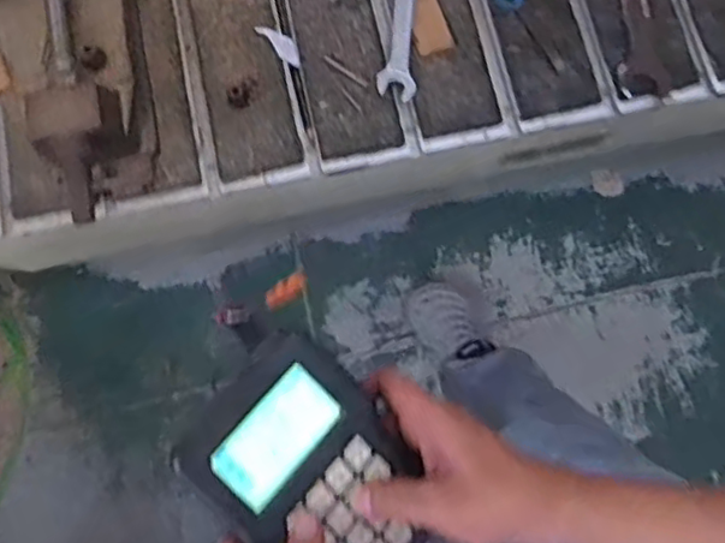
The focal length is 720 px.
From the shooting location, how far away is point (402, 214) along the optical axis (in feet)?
4.733

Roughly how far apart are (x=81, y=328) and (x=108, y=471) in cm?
26.6

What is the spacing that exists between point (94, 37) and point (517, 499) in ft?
1.642

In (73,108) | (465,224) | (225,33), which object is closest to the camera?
(73,108)

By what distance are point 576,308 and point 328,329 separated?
480 millimetres

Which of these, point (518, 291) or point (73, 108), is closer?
point (73, 108)

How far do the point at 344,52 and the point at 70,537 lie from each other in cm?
112.9

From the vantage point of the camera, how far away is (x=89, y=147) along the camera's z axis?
0.596 meters

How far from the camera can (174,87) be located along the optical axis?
69.3 centimetres

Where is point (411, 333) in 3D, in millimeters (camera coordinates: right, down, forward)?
(90, 106, 1445)

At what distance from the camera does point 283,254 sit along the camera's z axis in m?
1.446

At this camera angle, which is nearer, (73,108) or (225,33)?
(73,108)

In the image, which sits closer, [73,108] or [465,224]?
[73,108]

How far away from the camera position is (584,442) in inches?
34.04

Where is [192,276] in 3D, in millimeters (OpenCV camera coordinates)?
(-337, 2, 1433)

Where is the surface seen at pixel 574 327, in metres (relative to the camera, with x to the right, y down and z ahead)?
(0.401, 0.093, 1.460)

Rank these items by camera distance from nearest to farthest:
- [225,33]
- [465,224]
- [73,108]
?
[73,108] < [225,33] < [465,224]

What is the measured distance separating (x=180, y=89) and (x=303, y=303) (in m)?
0.790

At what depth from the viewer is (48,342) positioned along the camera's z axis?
1.406 meters

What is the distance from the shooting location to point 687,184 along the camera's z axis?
1.481 metres

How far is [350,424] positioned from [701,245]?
1.247m

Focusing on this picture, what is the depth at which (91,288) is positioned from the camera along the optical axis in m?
1.375

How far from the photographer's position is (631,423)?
1445mm
